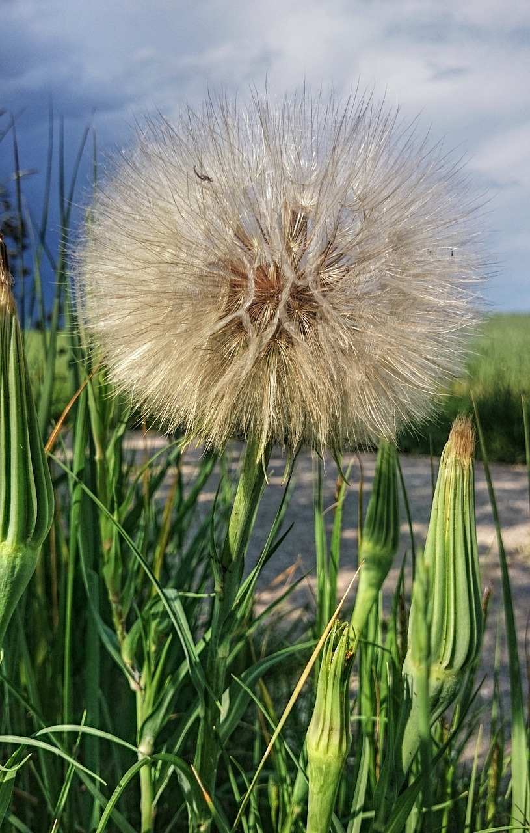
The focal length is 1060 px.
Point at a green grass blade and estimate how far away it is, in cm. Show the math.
Pixel: (512, 671)
Endpoints: (475, 408), (525, 821)
Apparent size = √((525 − 475)² + (821 − 408)²) = 416 px
Real size ≈ 8.1 cm
Distance from the camera = focal length × real size ÷ apparent size = 1060 × 8.1 ÷ 416 = 20.6 cm
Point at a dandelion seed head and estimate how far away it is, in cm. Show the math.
Pixel: (283, 271)
Endpoints: (77, 268), (482, 271)
Apparent size = √((482 − 77)² + (271 − 268)²) = 405 px
Real size ≈ 8.4 cm
Distance from the camera = focal length × real size ÷ apparent size = 1060 × 8.4 ÷ 405 = 22.0 cm
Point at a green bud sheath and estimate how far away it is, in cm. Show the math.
Pixel: (447, 589)
Endpoints: (405, 771), (467, 419)
Apparent size = √((467 − 405)² + (771 − 419)²) = 357 px
Real size ≈ 6.3 cm
Distance from the camera = focal length × real size ÷ apparent size = 1060 × 6.3 ÷ 357 = 18.7 cm
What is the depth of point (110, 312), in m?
0.22
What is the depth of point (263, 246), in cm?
21.5
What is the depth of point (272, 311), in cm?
21.4
